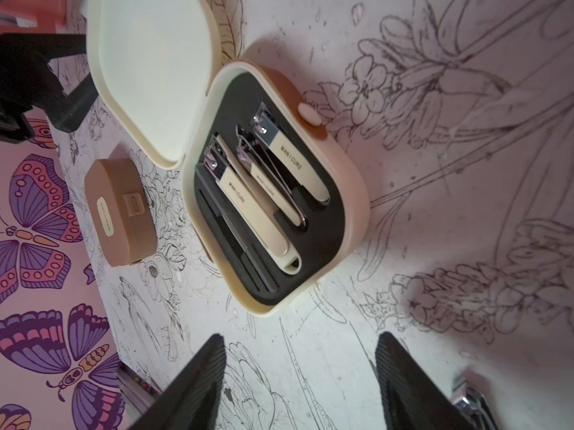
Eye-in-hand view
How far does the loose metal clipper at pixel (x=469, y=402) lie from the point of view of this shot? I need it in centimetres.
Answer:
Looks like 9.1 cm.
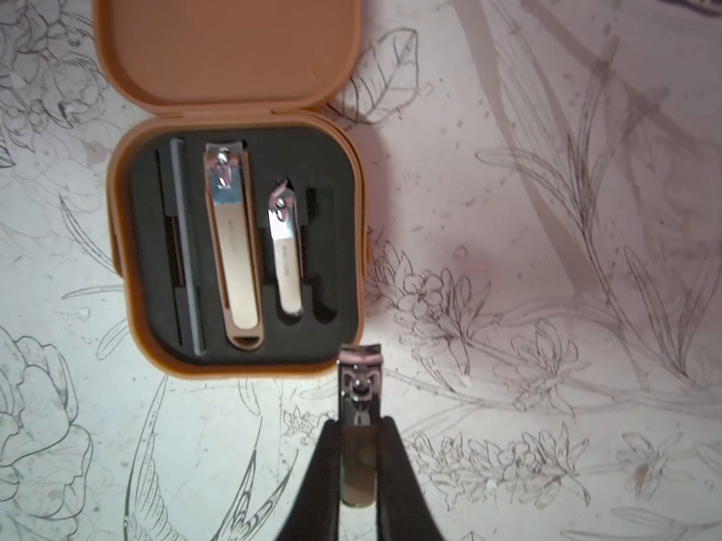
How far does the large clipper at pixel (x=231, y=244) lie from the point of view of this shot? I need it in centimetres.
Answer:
Looks like 12.9 cm.
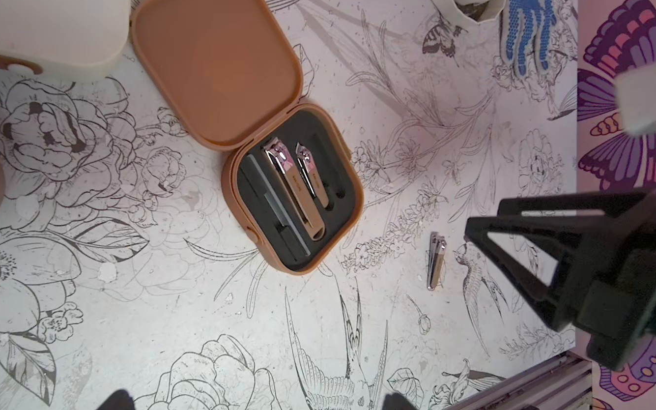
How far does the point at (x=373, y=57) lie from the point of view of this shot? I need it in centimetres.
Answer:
Looks like 34.2 cm.
